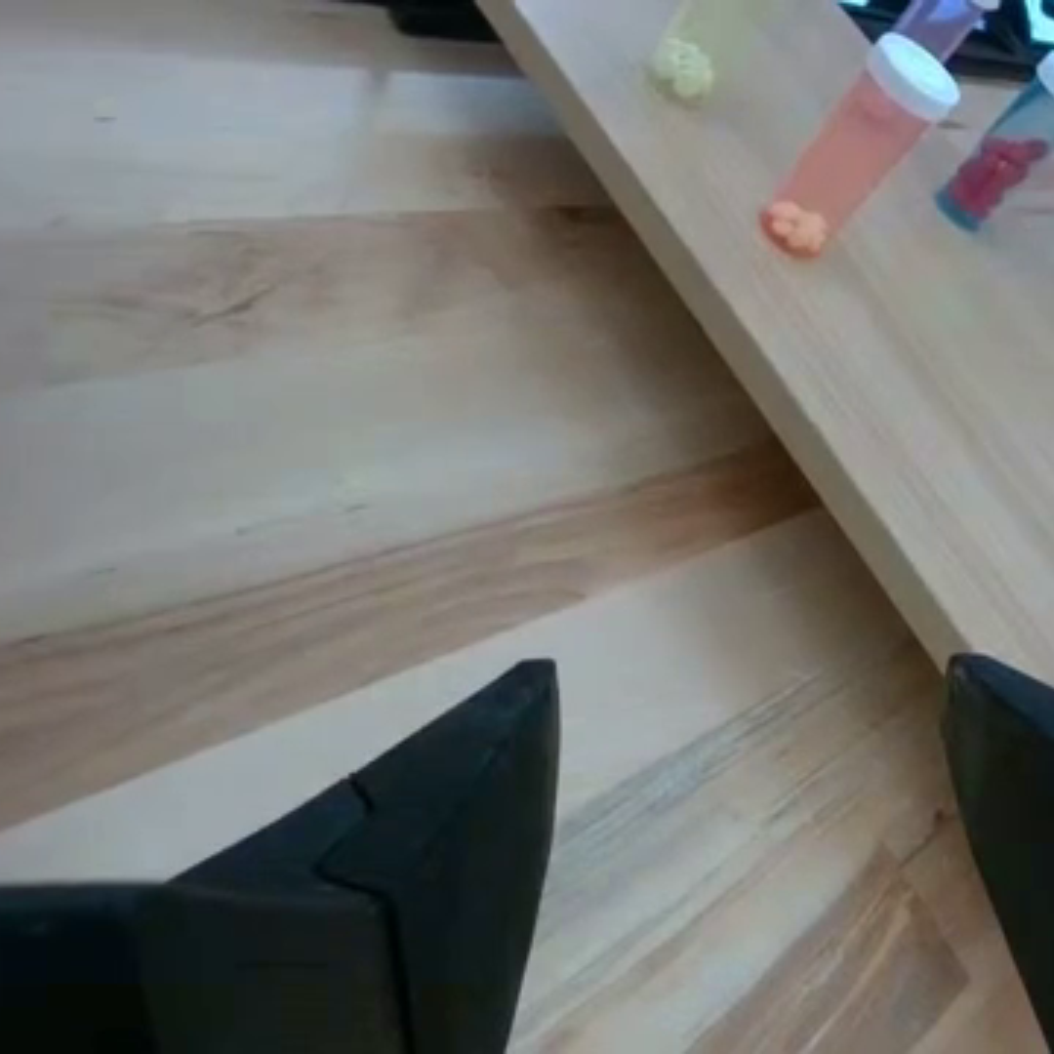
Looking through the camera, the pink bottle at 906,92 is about 250 millimeters away.
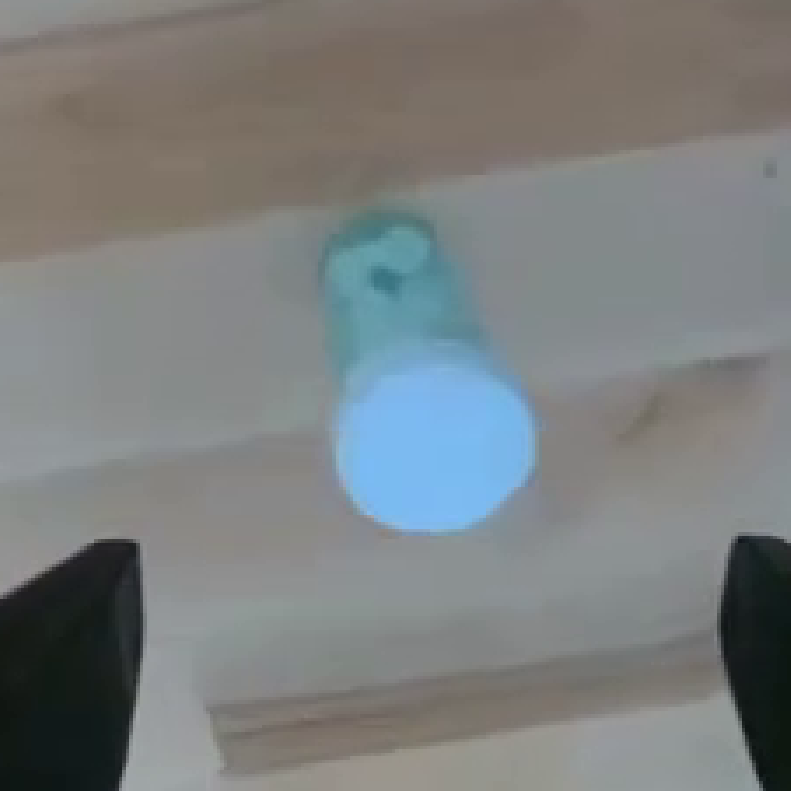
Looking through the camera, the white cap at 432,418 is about 148 millimeters away.
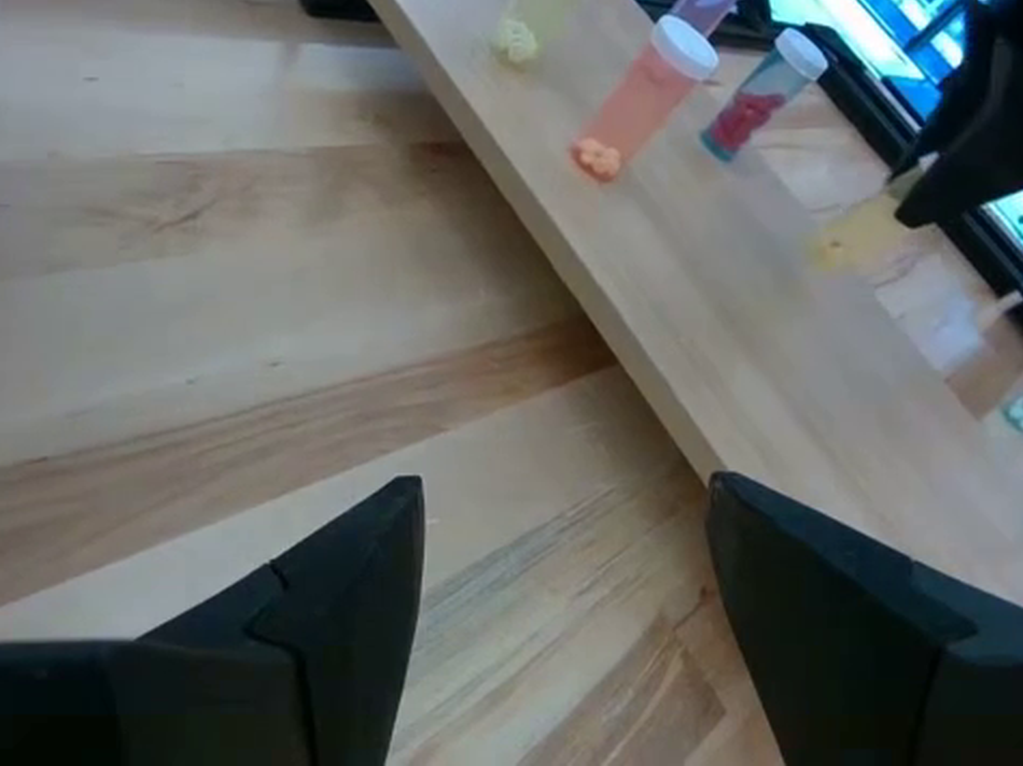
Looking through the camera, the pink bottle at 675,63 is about 251 millimeters away.
